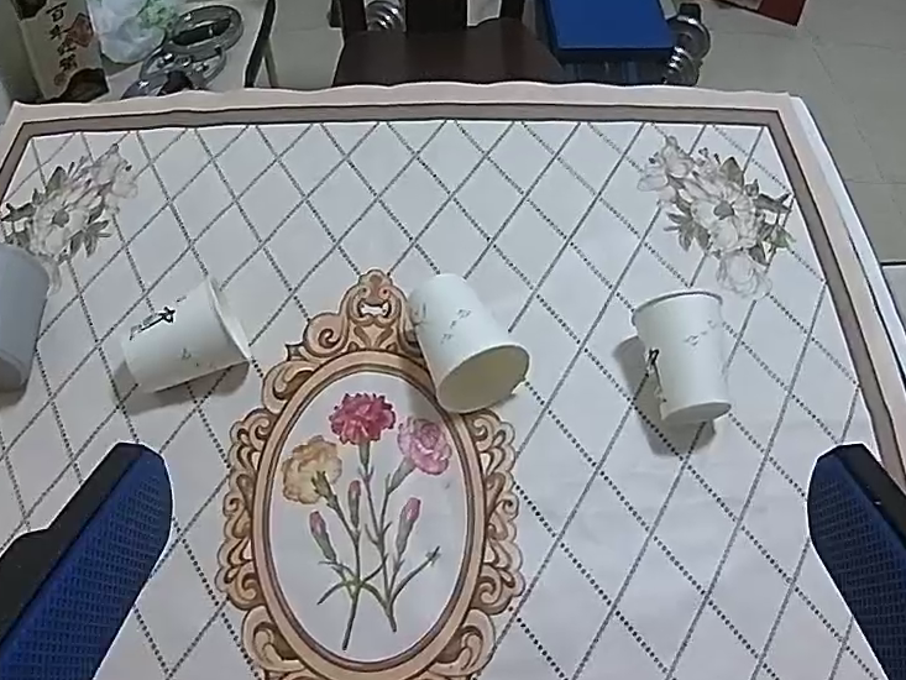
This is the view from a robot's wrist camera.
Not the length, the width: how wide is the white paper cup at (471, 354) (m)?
0.062 m
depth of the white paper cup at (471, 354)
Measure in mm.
536 mm
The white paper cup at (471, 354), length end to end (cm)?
10.7 cm
